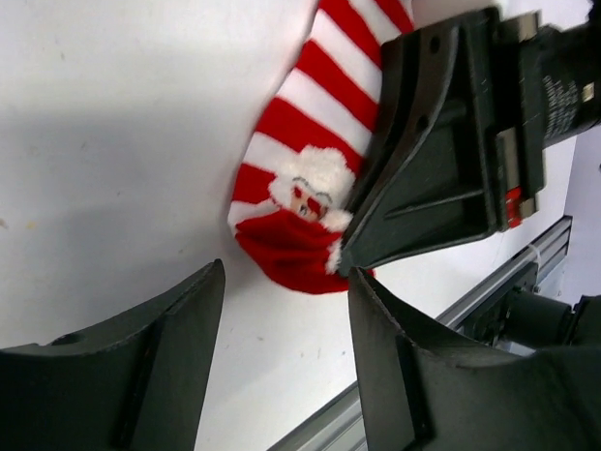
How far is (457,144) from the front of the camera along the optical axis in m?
0.18

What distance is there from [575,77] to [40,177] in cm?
23.1

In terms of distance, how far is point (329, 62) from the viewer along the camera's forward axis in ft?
0.61

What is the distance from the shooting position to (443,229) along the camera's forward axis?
0.630 feet

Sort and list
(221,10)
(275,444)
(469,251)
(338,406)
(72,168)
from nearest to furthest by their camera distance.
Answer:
1. (72,168)
2. (221,10)
3. (275,444)
4. (338,406)
5. (469,251)

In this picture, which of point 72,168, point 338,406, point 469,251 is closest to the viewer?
point 72,168

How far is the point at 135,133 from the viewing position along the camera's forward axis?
5.45 inches

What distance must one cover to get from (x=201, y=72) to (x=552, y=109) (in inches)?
6.40

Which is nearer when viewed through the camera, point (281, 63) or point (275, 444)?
point (281, 63)

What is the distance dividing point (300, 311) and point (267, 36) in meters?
0.14

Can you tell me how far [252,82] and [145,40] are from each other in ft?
0.16

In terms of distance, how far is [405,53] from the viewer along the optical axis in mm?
187

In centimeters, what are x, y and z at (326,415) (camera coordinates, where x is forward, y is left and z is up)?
(25.6, -1.8, -13.0)

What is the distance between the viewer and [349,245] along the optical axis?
7.02 inches

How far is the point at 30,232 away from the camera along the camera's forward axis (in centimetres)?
12.2

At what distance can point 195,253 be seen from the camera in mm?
166

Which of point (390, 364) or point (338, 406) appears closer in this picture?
point (390, 364)

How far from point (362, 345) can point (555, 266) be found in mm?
641

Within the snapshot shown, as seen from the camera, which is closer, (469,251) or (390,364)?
(390,364)

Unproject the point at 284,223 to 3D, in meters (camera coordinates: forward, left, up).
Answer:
(0.158, 0.007, 0.001)

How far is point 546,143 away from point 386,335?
0.17m

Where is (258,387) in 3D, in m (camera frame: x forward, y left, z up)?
(0.208, 0.023, -0.089)

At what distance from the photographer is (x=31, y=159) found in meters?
0.12
